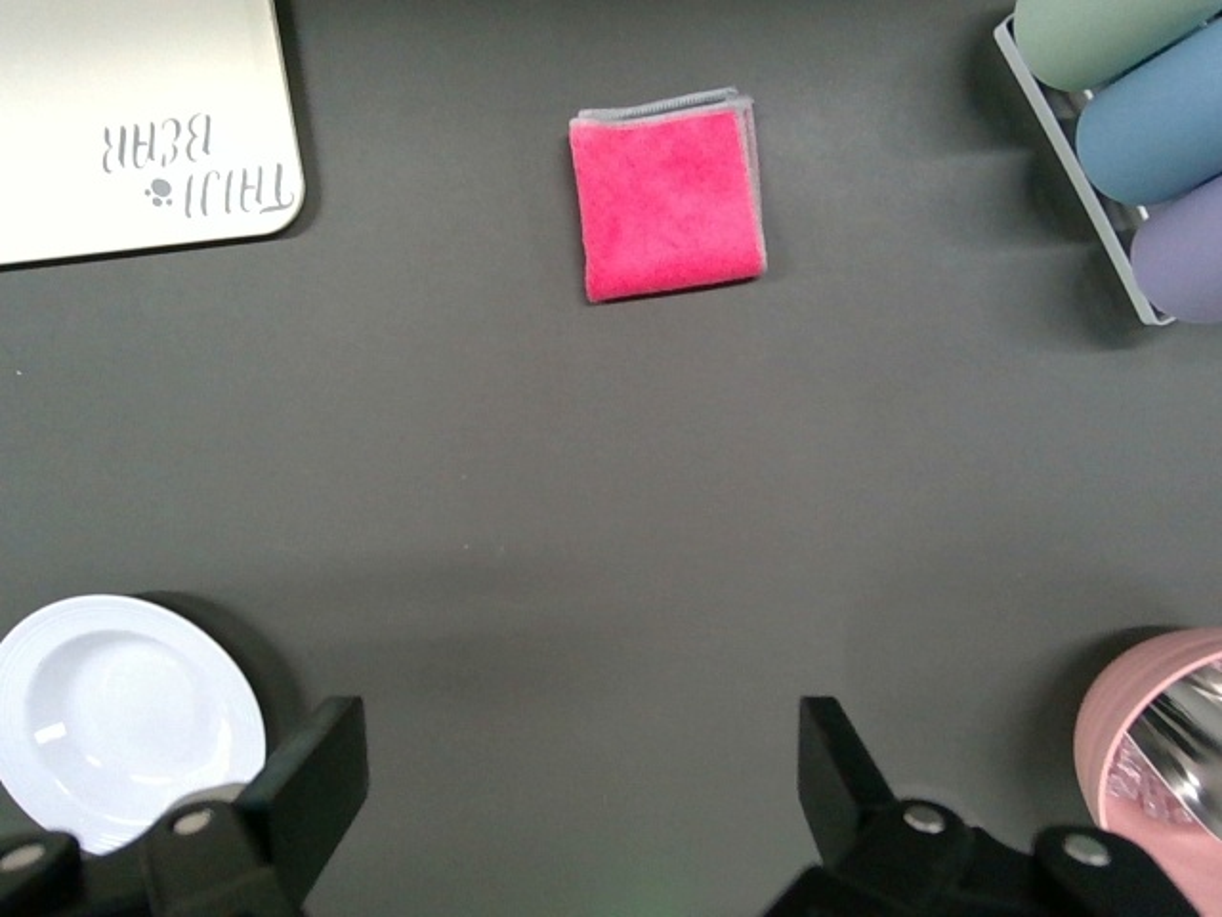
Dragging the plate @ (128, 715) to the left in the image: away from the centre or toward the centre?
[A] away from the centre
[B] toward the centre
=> A
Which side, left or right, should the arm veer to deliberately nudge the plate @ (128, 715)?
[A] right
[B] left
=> B
